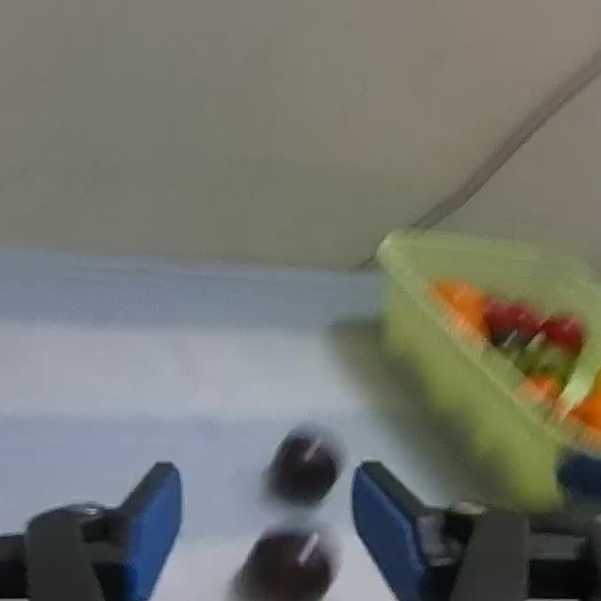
Relative to the light green basket located at (515, 437), tell me if the dark fruit located at (304, 473) is right or left in the image.
Answer: Left
Does the dark fruit located at (304, 473) have a width smaller than 12 millimetres?
Answer: No
